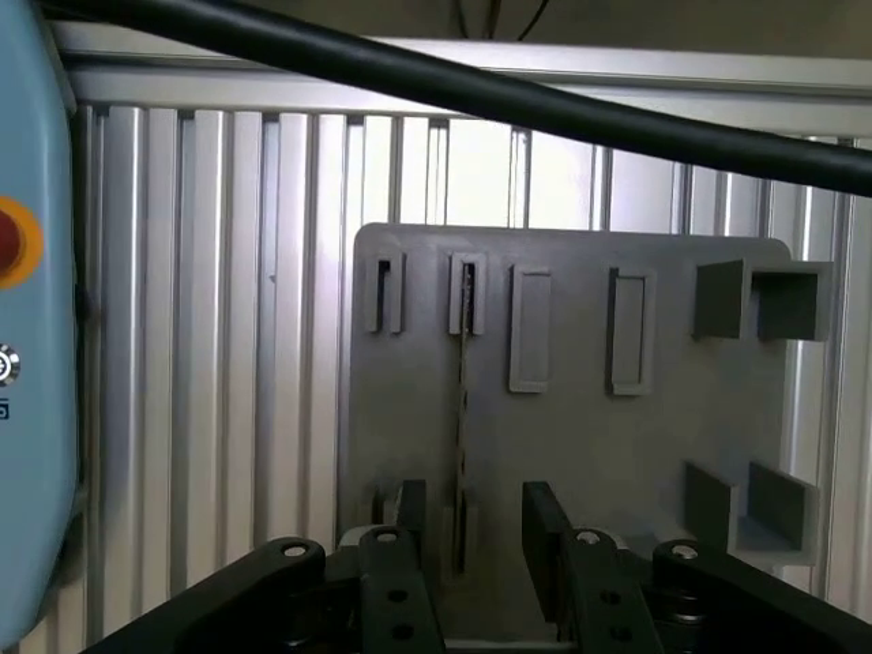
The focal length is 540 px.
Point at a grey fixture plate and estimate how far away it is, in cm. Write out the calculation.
Location: (409, 451)
Edges: (342, 427), (780, 444)
Size in the image = sqrt((780 - 342)^2 + (444 - 427)^2) = 438 px
Real size ≈ 21.2 cm
Distance = focal length * real size / size in the image = 540 * 21.2 / 438 = 26.1 cm
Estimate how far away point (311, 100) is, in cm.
25.3
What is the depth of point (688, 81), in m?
0.254
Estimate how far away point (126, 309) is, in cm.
25.5
